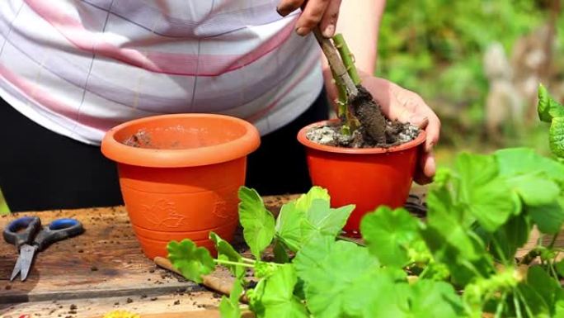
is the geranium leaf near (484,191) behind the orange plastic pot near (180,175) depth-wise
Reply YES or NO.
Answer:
NO
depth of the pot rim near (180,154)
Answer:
about 1.26 m
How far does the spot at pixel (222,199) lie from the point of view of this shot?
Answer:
about 1.31 m
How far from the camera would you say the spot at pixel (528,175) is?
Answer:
about 1.00 m
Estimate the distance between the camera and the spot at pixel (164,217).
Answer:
about 1.30 m
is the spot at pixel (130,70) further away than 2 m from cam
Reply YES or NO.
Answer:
NO
